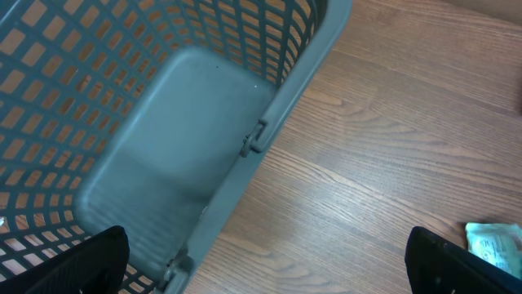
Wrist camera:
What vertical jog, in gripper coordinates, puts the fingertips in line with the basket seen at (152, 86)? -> down 3.6 centimeters
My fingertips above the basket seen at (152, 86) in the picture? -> no
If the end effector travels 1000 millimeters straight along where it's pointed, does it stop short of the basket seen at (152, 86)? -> no
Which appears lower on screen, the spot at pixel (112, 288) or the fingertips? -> the spot at pixel (112, 288)
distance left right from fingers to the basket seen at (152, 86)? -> left 19.3 centimeters
